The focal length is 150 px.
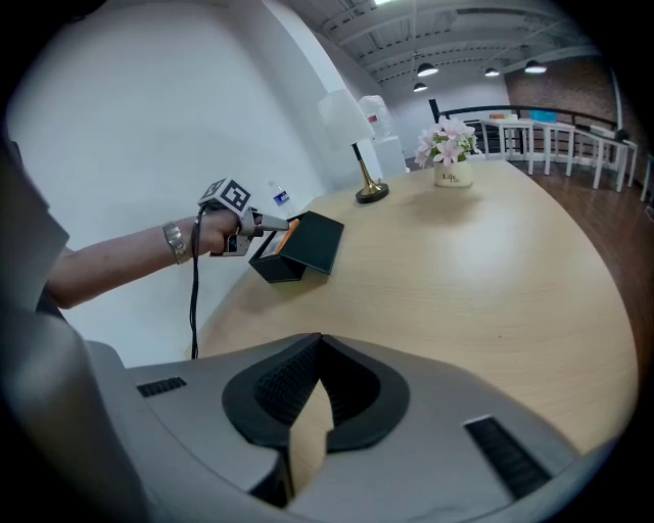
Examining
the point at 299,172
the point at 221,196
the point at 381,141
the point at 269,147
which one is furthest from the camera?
the point at 381,141

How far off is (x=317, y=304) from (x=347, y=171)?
101.7 centimetres

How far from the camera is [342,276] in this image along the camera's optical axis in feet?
1.071

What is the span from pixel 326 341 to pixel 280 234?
0.392 metres

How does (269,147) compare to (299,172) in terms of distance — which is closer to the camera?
(269,147)

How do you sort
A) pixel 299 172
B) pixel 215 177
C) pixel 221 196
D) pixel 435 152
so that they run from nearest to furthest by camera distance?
pixel 221 196 < pixel 435 152 < pixel 215 177 < pixel 299 172

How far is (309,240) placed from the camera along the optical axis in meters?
0.382

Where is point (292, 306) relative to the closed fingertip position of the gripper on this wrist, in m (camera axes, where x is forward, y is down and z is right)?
(0.218, 0.051, -0.068)

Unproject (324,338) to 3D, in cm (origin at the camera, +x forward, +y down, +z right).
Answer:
(9.9, 5.4, -0.2)

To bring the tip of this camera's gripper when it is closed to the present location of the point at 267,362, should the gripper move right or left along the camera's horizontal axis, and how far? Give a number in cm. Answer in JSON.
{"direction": "left", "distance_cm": 2.3}

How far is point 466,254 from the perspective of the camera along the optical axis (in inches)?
8.51

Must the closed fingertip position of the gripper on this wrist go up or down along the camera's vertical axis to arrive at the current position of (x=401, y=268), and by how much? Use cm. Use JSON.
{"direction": "up", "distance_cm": 3.7}

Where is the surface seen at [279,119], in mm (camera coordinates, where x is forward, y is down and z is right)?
(687, -813, -275)

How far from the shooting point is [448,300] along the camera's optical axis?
0.609 feet

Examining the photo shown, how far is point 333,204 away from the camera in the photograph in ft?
2.246

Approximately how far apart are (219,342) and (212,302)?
0.675 ft

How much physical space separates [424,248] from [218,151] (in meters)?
0.783

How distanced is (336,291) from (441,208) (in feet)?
1.102

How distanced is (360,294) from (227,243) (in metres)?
0.273

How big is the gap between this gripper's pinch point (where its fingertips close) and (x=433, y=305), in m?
0.182

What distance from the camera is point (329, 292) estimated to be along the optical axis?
30.9 cm

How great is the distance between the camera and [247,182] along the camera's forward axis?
0.592 m

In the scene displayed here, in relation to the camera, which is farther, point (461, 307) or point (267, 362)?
point (461, 307)

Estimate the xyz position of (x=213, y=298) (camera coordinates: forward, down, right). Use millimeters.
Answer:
(485, 145, -420)

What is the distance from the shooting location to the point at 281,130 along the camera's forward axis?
0.707m

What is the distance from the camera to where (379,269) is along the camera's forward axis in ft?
0.961

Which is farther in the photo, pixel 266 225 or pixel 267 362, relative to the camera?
pixel 266 225
